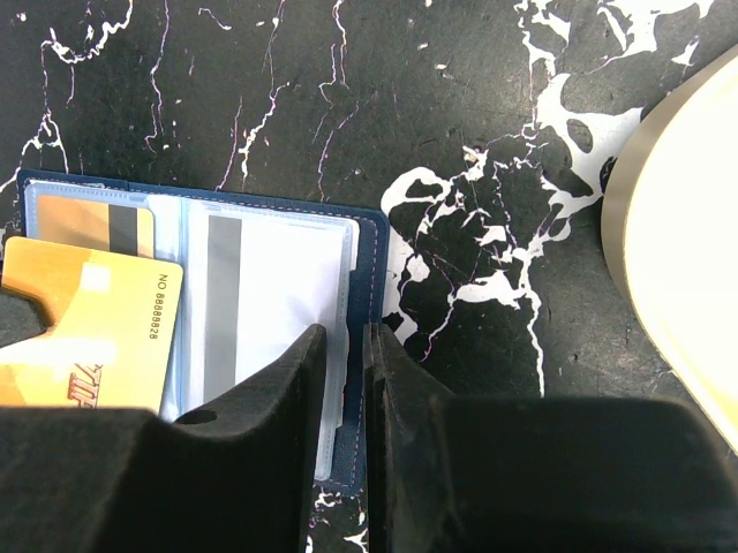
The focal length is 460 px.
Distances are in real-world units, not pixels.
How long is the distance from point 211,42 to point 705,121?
0.144 metres

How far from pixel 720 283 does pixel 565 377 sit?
0.048 meters

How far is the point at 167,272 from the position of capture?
15.9 centimetres

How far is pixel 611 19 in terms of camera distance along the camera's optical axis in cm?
11.3

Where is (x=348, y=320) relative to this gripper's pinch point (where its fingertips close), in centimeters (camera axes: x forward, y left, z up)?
(0.2, -0.1, 0.3)

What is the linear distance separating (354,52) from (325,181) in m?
0.039

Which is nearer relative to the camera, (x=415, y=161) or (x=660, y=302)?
(x=660, y=302)

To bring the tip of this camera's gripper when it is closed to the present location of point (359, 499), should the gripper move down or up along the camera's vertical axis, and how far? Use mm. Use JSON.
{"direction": "down", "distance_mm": 67}

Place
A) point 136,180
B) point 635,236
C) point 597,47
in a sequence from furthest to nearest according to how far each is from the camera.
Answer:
point 136,180 → point 597,47 → point 635,236

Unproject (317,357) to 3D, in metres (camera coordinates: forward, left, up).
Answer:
(0.123, 0.014, -0.021)

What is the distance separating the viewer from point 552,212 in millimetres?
128

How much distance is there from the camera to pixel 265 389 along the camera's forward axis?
0.088 m

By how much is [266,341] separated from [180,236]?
0.048 meters

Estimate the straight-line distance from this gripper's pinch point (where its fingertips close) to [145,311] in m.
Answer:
0.073

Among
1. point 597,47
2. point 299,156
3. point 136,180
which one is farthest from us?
point 136,180

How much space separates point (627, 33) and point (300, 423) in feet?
0.400

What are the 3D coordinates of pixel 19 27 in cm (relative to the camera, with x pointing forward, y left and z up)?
(16.9, 13.2, 9.5)

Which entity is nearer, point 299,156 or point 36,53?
point 299,156

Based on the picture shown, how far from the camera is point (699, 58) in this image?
11.0cm

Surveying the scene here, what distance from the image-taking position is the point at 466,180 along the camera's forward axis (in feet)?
0.437

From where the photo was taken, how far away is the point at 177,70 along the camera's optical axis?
0.504ft

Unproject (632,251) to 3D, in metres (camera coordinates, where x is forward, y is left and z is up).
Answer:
(0.085, -0.050, 0.006)

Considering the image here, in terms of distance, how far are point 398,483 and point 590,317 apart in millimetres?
98

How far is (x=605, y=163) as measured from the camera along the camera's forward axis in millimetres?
121

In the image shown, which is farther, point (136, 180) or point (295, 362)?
point (136, 180)

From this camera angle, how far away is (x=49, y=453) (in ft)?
0.102

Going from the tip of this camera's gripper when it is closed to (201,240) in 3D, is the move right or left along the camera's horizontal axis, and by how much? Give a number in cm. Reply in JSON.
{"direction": "left", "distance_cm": 5.1}
